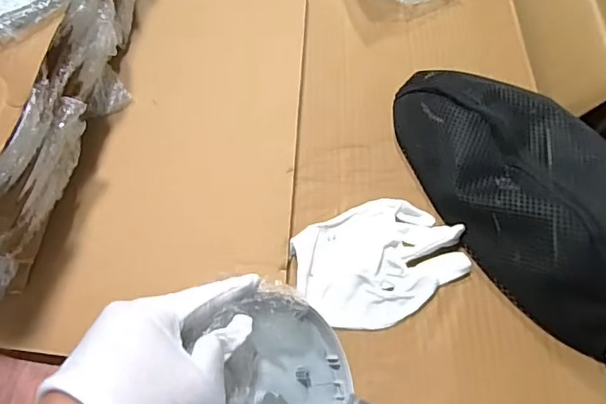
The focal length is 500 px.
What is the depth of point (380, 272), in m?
0.408
